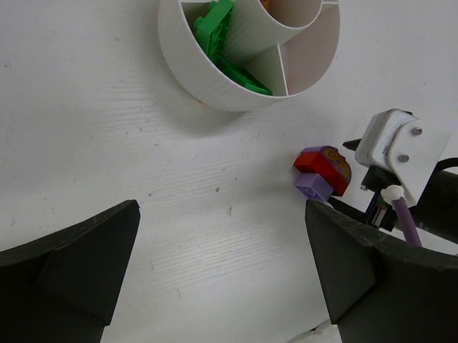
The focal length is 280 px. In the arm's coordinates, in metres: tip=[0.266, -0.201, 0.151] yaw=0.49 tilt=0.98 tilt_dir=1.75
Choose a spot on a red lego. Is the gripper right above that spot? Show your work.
Red lego: at (325, 162)
Going straight down, the gripper lands at: (165, 195)
Error right in the picture ≈ 0.172 m
Error up in the picture ≈ 0.034 m
Picture right, in the arm's axes = (cos(yaw), sin(yaw)) = (cos(0.49), sin(0.49)) = (0.882, 0.471)
Picture up, in the arm's axes = (-sin(yaw), cos(yaw)) = (-0.471, 0.882)
Move = error right · picture right + error up · picture up = 0.172 · (0.882, 0.471) + 0.034 · (-0.471, 0.882) = (0.136, 0.111) m
Target = tip + move = (0.266, -0.201) + (0.136, 0.111) = (0.402, -0.090) m
Length of the move = √(0.136² + 0.111²) = 0.176 m
Lined up (within 0.02 m)? 0.176 ≥ 0.02, so no
